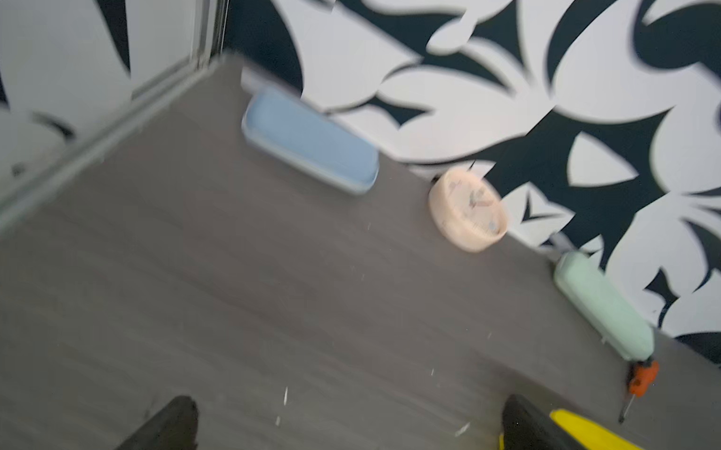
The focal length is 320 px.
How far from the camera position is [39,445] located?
0.176 metres

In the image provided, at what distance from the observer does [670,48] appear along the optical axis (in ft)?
1.414

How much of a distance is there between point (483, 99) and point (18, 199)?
22.46 inches

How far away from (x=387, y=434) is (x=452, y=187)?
36.6 cm

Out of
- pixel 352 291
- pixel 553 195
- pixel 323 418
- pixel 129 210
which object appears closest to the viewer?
pixel 323 418

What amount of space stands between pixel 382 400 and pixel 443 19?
45.7cm

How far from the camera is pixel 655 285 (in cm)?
64.1

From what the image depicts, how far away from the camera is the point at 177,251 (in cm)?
28.7

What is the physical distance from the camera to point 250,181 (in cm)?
37.6

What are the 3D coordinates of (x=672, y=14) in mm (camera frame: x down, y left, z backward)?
(-233, -368, -412)

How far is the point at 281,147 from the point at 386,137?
9.02 inches

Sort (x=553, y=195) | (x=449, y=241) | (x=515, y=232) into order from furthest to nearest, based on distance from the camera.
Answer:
(x=515, y=232)
(x=553, y=195)
(x=449, y=241)

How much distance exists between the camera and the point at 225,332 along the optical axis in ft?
0.876

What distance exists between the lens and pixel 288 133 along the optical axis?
1.310 feet

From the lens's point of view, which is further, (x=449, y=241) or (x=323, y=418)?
(x=449, y=241)

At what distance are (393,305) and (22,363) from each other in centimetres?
32.2

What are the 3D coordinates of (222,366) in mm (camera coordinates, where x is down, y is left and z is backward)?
(111, 115, -251)

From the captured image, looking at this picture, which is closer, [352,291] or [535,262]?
[352,291]

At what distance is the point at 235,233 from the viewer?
32.8cm

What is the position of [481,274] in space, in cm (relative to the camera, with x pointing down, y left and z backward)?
(7.2, -18.4, -49.7)

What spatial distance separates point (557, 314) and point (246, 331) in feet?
1.656

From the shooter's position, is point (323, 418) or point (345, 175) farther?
point (345, 175)

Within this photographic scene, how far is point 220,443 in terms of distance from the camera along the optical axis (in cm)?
22.1
